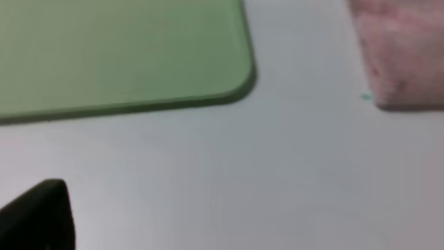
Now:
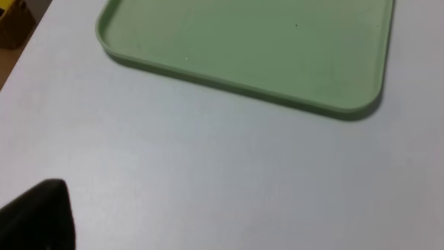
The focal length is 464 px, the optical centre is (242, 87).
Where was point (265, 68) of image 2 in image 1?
[135, 80]
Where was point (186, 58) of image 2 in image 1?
[49, 98]
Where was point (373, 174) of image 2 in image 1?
[268, 144]
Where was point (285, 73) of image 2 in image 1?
[157, 78]
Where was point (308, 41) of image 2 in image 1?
[169, 39]
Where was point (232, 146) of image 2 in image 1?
[127, 169]
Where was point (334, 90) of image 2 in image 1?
[208, 78]
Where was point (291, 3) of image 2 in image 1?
[141, 8]
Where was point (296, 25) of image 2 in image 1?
[153, 28]
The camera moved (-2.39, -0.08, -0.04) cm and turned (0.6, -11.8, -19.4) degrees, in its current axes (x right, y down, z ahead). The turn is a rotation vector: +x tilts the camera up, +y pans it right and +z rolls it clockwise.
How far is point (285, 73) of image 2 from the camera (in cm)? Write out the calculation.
Match in image 1: (157, 78)
Lens distortion: small
With the camera's turn undone = (157, 78) rotated by (-0.6, 11.8, 19.4) degrees = (259, 72)
Shift in x = 259 - 285 = -26 px
Pixels from centre = 259 - 242 = 17 px
Depth = (focal length * move right - pixels from centre * move ahead) / shift = (464 * (-2.39) - 17 * (-0.04)) / (-26) = (-1108.96 - (-0.68)) / (-26) = -1108.28 / (-26) = 42.6 cm
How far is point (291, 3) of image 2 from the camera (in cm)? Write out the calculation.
Match in image 1: (141, 8)
Lens distortion: small
With the camera's turn undone = (141, 8) rotated by (-0.6, 11.8, 19.4) degrees = (267, 2)
Shift in x = 267 - 291 = -24 px
Pixels from centre = 267 - 242 = 25 px
Depth = (focal length * move right - pixels from centre * move ahead) / shift = (464 * (-2.39) - 25 * (-0.04)) / (-24) = (-1108.96 - (-1)) / (-24) = -1107.96 / (-24) = 46.2 cm
